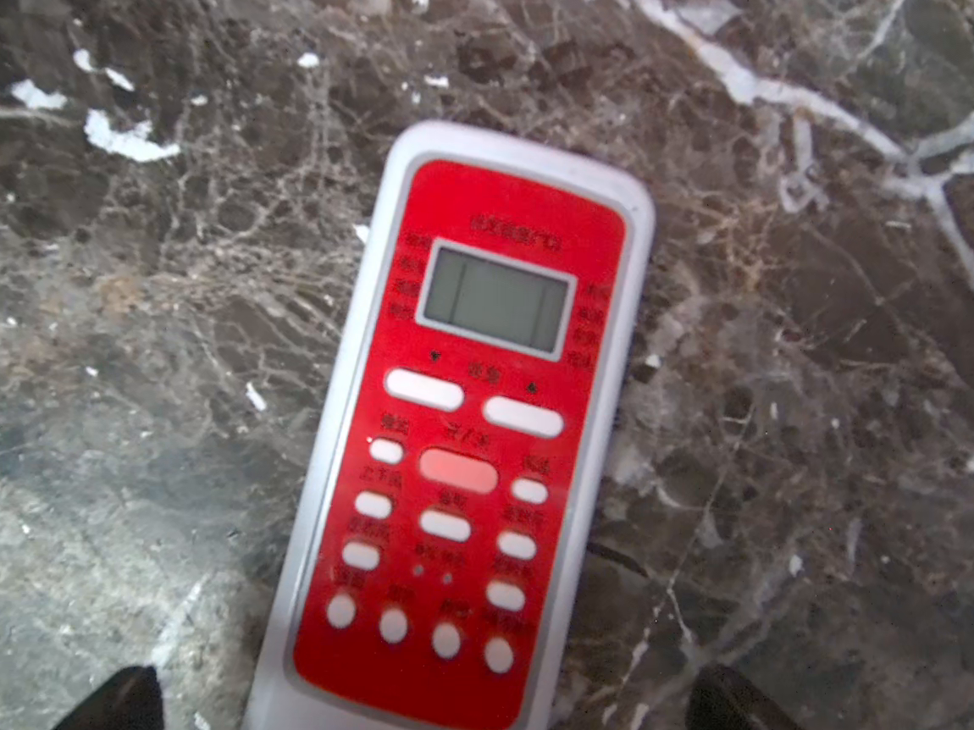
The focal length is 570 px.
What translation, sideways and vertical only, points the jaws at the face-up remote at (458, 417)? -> right by 0.8 centimetres, up by 3.2 centimetres
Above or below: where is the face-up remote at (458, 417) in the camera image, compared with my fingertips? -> above
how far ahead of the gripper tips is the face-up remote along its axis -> 3.0 centimetres
